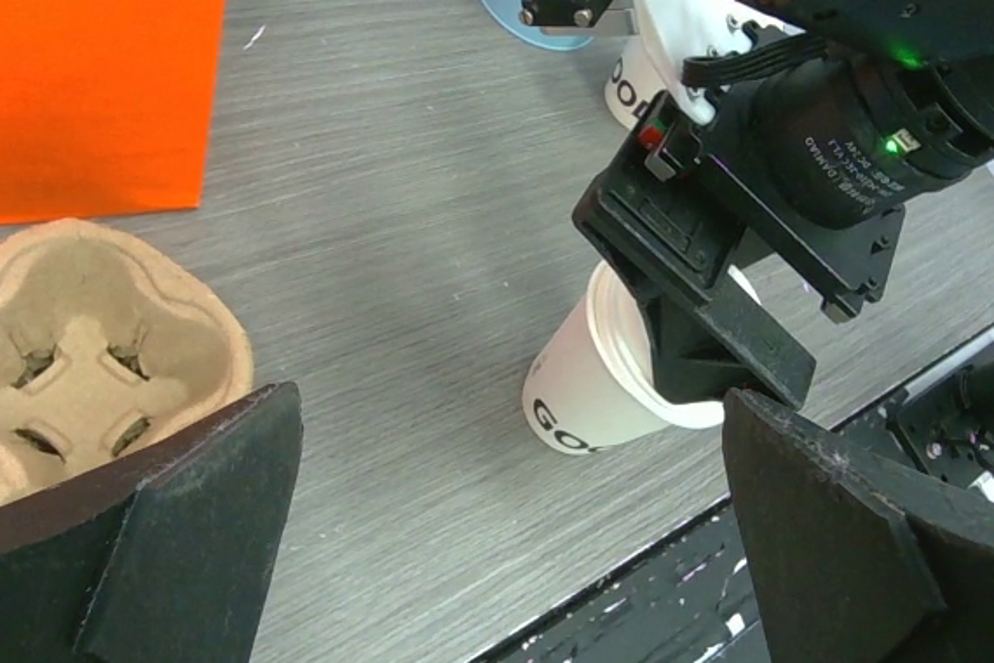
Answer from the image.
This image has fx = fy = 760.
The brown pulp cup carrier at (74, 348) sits 0.238 meters from the gripper's fingertips.
